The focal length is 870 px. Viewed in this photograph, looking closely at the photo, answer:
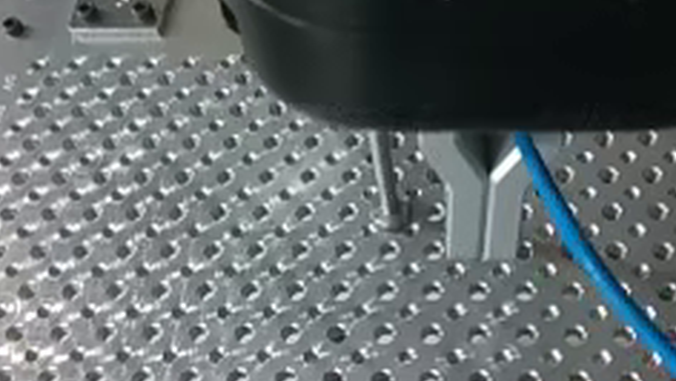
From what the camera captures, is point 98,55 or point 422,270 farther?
point 98,55

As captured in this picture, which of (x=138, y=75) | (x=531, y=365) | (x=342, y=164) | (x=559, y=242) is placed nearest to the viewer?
(x=531, y=365)

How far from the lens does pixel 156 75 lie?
1.516ft

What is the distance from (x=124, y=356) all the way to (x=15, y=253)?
78 millimetres

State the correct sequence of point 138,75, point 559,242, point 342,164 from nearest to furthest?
point 559,242 → point 342,164 → point 138,75

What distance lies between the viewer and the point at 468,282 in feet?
1.230

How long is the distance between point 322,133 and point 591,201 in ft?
0.439

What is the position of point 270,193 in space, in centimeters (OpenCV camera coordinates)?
(-3.1, 0.1, 41.3)

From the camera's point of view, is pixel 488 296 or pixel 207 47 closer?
pixel 488 296

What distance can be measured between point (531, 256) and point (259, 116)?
0.153 m

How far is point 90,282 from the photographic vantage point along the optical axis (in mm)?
401

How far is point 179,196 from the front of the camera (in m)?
0.419

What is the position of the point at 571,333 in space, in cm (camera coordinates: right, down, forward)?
(9.8, 6.0, 35.9)

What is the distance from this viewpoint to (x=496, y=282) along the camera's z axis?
373mm

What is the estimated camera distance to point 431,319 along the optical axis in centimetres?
36.8

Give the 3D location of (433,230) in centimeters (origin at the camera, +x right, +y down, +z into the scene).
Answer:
(4.3, 1.8, 39.1)

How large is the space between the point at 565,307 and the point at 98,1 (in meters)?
0.300

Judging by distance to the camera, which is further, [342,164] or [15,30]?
[15,30]

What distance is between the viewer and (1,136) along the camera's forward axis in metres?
0.453

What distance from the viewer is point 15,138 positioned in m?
0.451

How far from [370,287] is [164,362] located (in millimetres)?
92

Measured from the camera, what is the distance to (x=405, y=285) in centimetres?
37.8

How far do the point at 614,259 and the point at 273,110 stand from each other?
183mm
